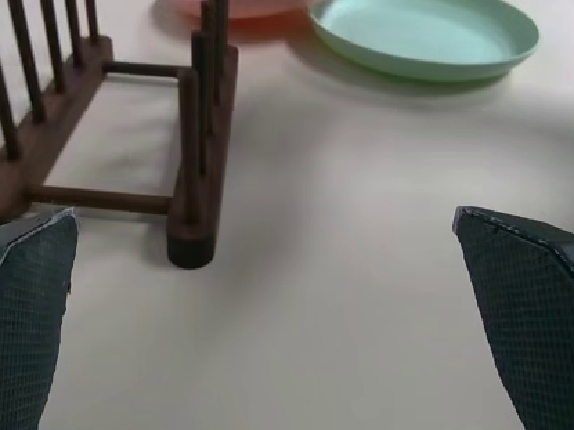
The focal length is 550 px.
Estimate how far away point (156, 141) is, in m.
0.342
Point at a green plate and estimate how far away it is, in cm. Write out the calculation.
Pixel: (408, 28)
Opposite edges: (310, 11), (533, 48)
Span in pixels = sqrt((533 - 310)^2 + (48 - 11)^2) = 226 px
Actual span ≈ 18.2 cm
Depth = focal length * actual span / span in pixels = 550 * 18.2 / 226 = 44.3 cm
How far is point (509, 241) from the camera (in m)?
0.083
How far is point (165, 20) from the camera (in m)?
0.494
